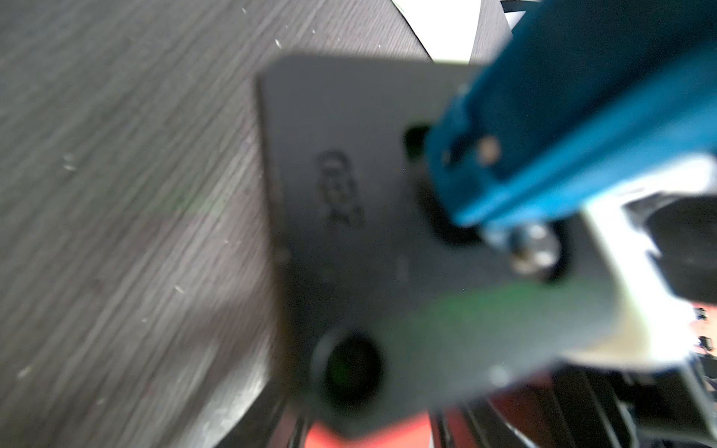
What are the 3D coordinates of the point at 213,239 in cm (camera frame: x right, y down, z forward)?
(-5.8, 0.8, 9.7)

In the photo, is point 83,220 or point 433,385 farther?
point 83,220

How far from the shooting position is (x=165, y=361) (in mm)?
85

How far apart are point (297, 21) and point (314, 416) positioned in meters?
0.159

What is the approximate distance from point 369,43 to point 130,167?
15.0 cm

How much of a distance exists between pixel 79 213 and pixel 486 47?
0.386 meters

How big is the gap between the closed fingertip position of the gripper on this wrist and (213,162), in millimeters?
93

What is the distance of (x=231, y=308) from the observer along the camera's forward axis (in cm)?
9.9

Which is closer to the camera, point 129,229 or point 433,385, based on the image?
point 433,385

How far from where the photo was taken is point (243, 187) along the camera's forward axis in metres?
0.106

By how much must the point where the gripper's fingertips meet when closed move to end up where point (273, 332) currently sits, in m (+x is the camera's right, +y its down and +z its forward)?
(-0.039, -0.003, 0.014)

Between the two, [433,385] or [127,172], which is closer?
[433,385]

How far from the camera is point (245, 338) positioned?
10.2 centimetres

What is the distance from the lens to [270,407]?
2.52 inches

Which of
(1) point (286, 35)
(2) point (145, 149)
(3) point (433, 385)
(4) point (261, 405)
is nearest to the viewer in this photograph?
(3) point (433, 385)

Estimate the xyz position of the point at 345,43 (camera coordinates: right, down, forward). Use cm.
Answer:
(-1.1, -9.9, 15.3)

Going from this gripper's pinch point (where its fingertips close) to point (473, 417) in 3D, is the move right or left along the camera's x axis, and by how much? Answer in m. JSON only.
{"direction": "right", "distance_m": 0.026}

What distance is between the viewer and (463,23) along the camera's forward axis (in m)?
0.270

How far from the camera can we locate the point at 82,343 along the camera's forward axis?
0.238ft

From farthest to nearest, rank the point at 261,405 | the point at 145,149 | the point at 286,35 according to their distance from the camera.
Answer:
the point at 286,35 → the point at 145,149 → the point at 261,405

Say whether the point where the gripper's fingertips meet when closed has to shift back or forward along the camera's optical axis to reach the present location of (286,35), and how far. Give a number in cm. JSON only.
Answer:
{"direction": "forward", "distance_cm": 3.1}

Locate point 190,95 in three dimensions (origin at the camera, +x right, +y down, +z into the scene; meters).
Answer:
(-0.067, -0.043, 0.096)

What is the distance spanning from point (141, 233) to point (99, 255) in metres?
0.011

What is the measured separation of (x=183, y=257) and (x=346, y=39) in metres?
0.143

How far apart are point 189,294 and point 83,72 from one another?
73 millimetres

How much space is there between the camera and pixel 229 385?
0.096m

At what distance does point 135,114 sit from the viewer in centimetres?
8.5
